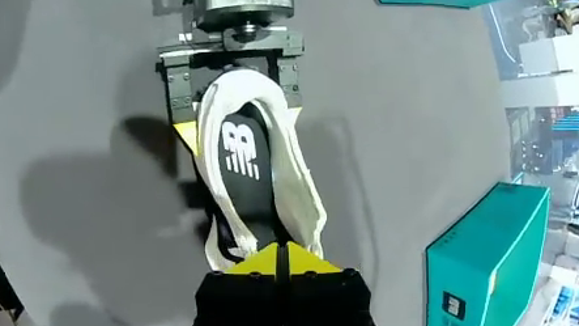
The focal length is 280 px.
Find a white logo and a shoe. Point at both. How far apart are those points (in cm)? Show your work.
White logo: at (238, 138), depth ≈ 25.3 cm
Shoe: at (252, 169), depth ≈ 26.2 cm
Gap in the image plane ≈ 3.2 cm
Depth gap = 26.2 − 25.3 = 0.9 cm
Distance = √(gap in the image plane² + depth gap²) = √(3.2² + 0.9²) = 3.3 cm
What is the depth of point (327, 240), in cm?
33.9
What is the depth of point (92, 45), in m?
0.233
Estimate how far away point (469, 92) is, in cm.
44.2
